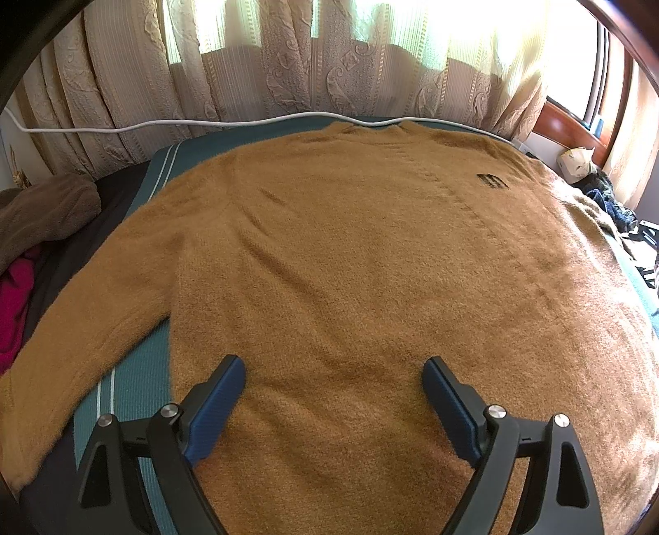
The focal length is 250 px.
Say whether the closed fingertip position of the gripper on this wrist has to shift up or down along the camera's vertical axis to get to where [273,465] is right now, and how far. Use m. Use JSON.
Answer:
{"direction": "down", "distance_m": 0.038}

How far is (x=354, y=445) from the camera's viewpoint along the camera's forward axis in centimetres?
9.2

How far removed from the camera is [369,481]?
3.22 inches

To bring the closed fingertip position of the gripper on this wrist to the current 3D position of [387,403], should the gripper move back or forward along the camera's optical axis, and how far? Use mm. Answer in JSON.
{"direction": "back", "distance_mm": 27}

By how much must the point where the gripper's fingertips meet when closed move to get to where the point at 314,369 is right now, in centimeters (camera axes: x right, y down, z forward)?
(-0.8, 0.2, -1.8)

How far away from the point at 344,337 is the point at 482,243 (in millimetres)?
134

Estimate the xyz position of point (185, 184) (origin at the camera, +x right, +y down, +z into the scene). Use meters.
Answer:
(-0.149, -0.107, 0.211)

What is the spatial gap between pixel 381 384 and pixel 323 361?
29 mm

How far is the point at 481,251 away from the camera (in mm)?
165

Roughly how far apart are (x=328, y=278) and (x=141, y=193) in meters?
0.271

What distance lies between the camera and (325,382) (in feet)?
0.357

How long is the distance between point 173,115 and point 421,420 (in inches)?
18.37

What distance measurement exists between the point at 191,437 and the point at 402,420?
84 mm

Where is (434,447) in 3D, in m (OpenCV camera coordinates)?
(0.045, 0.069, 0.090)

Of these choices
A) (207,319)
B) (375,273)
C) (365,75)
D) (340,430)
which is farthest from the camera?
(365,75)

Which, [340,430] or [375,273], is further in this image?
[375,273]

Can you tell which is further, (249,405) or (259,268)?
(259,268)

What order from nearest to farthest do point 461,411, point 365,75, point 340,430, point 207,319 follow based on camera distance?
point 461,411 → point 340,430 → point 207,319 → point 365,75

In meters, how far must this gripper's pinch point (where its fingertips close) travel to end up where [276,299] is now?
0.042

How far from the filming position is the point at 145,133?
0.269 meters

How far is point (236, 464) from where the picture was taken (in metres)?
0.084

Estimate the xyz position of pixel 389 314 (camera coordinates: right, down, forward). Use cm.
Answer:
(3.0, 1.3, 13.2)

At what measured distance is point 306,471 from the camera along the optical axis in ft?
0.276

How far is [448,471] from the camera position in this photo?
82mm

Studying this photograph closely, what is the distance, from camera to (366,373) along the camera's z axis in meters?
0.112

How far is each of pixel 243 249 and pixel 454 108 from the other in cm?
51.7

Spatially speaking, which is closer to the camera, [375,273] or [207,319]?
[207,319]
